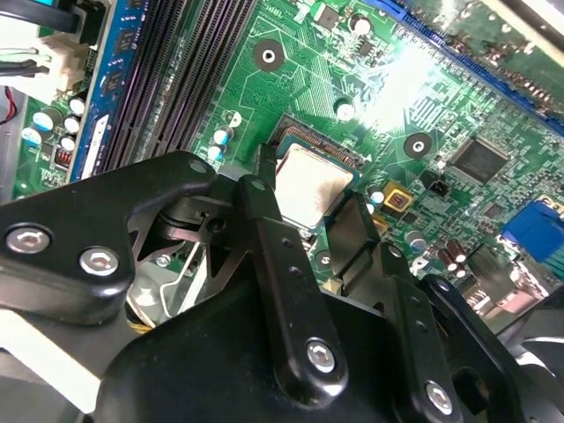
Prompt: What distance separates the circuit board at x=389, y=105 from the camera? Reply in plain English.
Response: Maybe 14.5 centimetres.

Prompt: the camera and the spot at pixel x=193, y=256 more than 7 centimetres apart? Answer yes or no.
Response: Yes

Prompt: depth of the spot at pixel x=391, y=265
Reply in plain English.
Response: About 11.5 centimetres from the camera.

Prompt: Depth to the spot at pixel x=46, y=39, please. Reply in plain English.
Response: The camera is 11.8 centimetres from the spot at pixel x=46, y=39.

